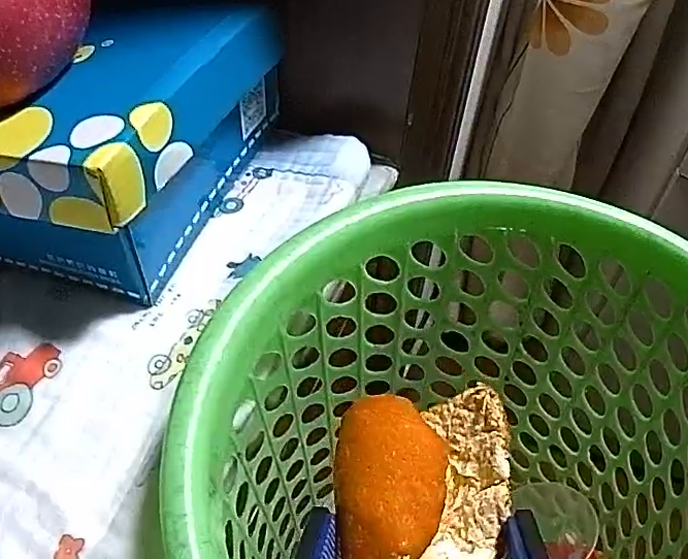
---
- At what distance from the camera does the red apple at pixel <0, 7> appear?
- 0.217 metres
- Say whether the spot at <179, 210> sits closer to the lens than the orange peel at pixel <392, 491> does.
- No
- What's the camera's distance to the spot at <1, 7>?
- 0.218 metres
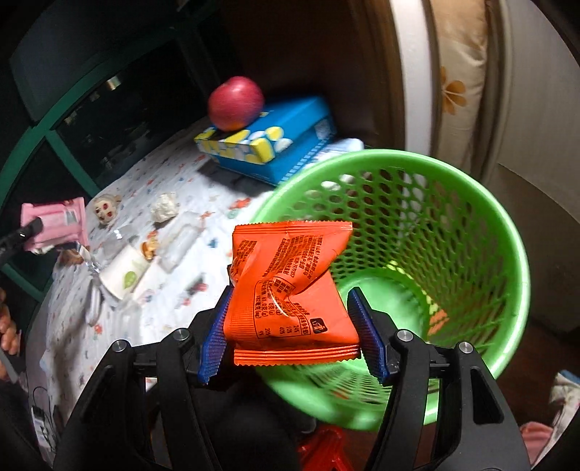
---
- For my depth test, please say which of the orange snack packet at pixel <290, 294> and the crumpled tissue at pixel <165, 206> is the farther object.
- The crumpled tissue
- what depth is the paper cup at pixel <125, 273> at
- 0.287 metres
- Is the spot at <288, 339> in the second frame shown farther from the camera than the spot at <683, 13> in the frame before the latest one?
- No
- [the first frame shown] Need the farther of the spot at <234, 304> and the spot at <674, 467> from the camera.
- The spot at <674, 467>
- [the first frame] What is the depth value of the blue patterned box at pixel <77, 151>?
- 0.227 metres
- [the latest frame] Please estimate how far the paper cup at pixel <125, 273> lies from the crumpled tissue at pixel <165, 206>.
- 0.142 metres
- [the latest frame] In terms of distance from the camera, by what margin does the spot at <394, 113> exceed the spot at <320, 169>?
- 0.040 metres
